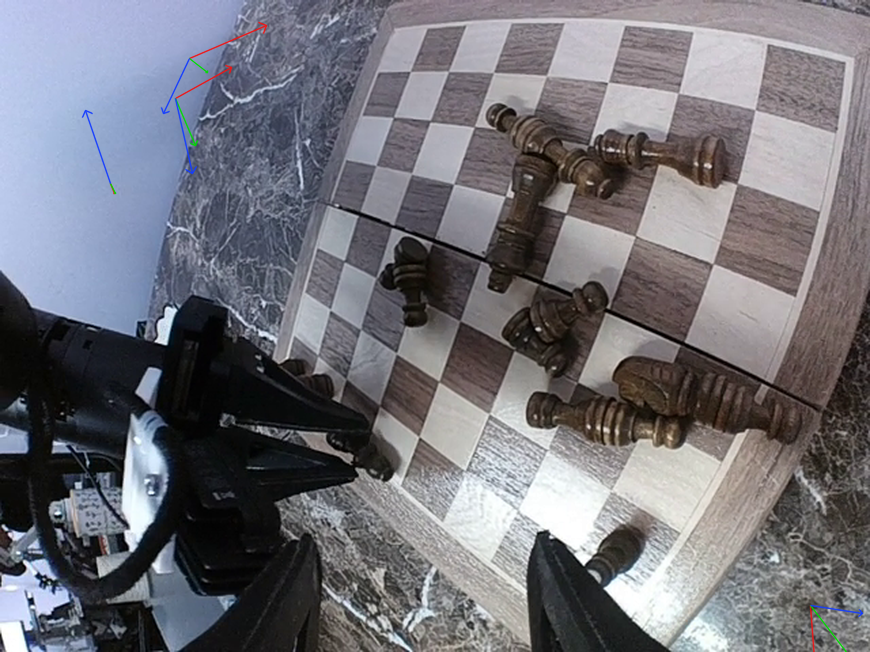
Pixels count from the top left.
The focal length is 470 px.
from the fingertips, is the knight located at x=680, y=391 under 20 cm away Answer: yes
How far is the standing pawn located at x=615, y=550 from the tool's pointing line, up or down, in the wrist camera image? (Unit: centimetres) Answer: down: 4.2 cm
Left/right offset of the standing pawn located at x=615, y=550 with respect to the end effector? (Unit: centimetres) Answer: right: 6.6 cm
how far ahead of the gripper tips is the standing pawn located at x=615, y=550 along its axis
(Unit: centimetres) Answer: ~3.0 cm
